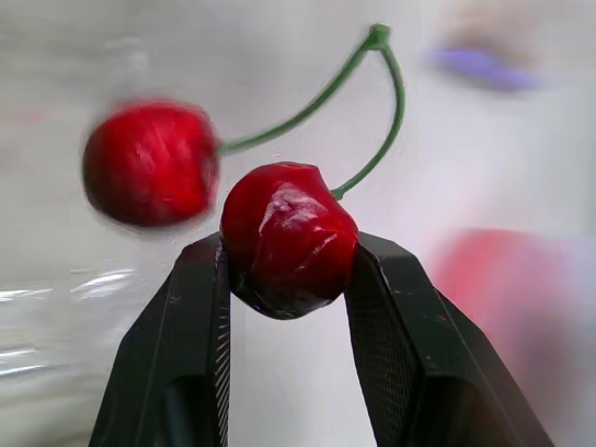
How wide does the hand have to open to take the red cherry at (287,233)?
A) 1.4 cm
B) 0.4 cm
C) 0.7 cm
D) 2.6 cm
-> D
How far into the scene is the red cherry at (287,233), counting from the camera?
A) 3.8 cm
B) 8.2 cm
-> B
